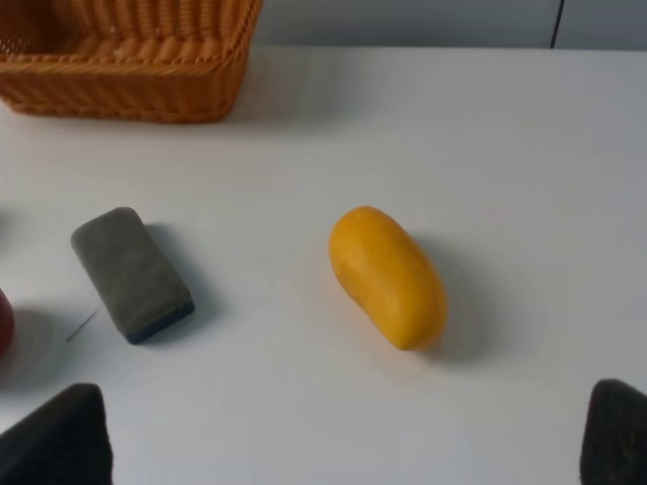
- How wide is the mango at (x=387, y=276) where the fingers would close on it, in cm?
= 6
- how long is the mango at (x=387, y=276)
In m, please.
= 0.11
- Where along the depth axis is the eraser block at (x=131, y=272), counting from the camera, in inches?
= 17
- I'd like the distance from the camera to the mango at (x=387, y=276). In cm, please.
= 39
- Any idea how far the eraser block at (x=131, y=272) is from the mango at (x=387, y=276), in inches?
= 7
